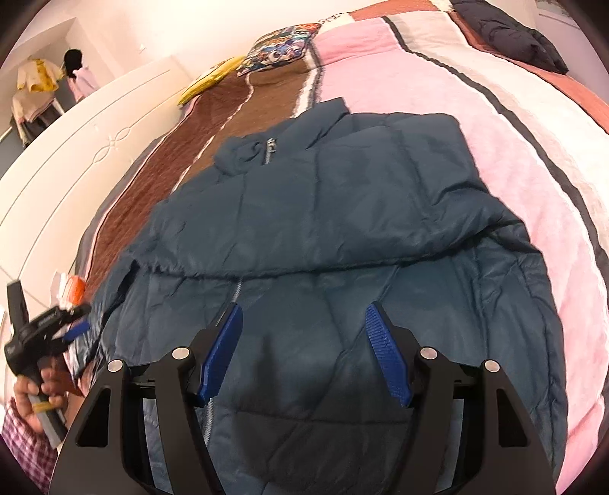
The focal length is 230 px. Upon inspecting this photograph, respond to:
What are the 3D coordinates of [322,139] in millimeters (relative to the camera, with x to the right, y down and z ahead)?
(26, -156, 306)

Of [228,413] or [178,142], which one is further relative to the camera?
[178,142]

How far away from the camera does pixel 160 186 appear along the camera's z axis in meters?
0.568

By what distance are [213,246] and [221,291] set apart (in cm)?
5.9

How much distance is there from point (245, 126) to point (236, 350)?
1.900ft

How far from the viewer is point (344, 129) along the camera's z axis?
29.6cm

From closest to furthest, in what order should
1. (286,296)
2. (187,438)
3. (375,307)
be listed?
(187,438) < (375,307) < (286,296)

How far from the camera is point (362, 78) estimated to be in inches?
19.19

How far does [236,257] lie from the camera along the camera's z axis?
0.771ft

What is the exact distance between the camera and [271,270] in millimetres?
209

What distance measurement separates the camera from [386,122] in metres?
0.264

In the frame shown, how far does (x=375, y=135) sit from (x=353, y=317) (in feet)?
0.648

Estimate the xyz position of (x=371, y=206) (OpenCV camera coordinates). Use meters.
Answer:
(0.054, -0.036, 0.182)

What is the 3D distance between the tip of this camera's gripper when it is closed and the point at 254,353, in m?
0.067

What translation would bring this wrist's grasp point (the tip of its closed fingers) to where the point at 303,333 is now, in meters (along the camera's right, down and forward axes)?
(-0.001, 0.021, 0.032)

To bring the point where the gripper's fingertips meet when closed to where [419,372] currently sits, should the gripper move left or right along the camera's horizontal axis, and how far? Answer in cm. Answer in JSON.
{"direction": "right", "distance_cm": 3.9}

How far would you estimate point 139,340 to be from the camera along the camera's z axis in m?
0.222

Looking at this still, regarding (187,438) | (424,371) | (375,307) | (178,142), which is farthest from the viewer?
(178,142)

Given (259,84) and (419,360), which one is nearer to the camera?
(419,360)

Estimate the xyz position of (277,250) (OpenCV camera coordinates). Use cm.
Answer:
(-2.4, -0.1, 21.5)

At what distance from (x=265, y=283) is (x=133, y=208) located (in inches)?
23.70

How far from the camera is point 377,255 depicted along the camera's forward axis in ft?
0.546

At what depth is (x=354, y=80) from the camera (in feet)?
1.615

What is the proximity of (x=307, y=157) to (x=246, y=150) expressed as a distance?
0.152 meters

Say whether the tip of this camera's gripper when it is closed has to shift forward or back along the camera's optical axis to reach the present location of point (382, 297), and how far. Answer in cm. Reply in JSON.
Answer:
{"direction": "forward", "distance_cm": 2.5}

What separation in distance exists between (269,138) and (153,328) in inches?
13.28

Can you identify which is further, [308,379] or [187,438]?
[308,379]
